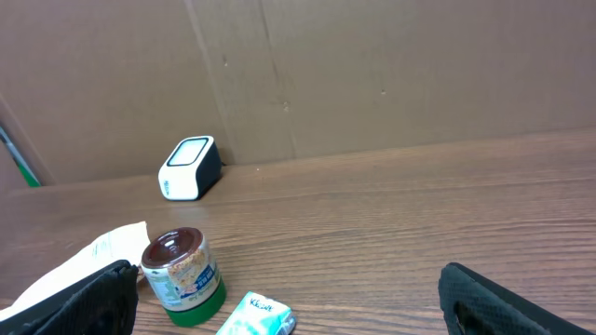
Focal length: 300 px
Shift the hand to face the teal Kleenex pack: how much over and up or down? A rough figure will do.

Correction is 3 cm left and 17 cm down.

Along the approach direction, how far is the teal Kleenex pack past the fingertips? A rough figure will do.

12 cm from the fingertips.

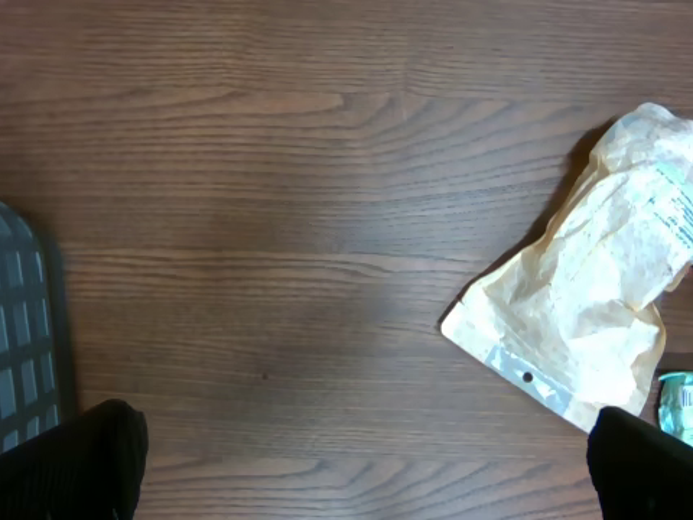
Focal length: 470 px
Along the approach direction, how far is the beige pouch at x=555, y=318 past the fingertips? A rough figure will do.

21 cm from the fingertips.

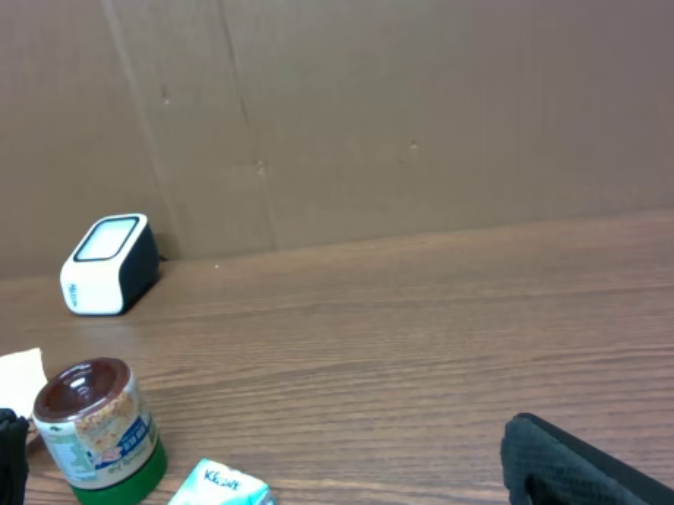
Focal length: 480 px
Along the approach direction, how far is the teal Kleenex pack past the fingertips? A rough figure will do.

12 cm from the fingertips.

